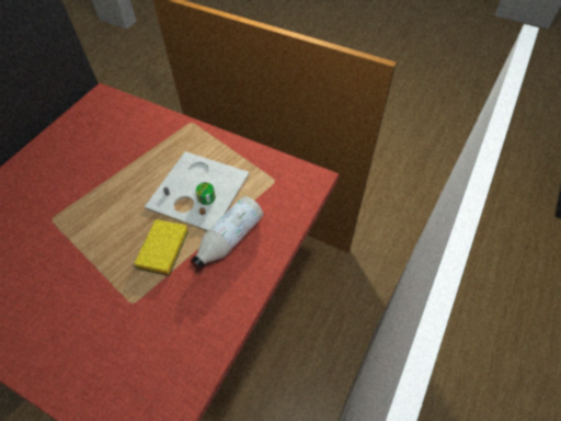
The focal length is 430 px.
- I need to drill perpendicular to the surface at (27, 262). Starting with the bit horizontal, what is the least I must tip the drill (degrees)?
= 90
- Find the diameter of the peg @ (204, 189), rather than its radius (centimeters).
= 4.2
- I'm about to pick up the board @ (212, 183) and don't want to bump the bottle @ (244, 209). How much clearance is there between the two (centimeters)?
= 1.2
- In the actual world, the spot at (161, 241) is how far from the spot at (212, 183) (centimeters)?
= 19.2
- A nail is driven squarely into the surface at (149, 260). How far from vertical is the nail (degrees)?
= 1
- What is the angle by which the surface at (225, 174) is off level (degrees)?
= 0
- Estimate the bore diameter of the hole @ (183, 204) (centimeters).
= 4.8
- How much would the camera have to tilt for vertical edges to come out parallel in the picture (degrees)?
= 55
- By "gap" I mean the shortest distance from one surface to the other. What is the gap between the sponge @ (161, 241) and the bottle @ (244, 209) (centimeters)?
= 4.1
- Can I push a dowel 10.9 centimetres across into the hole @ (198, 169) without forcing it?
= No
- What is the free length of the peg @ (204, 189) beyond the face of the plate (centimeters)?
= 3.2
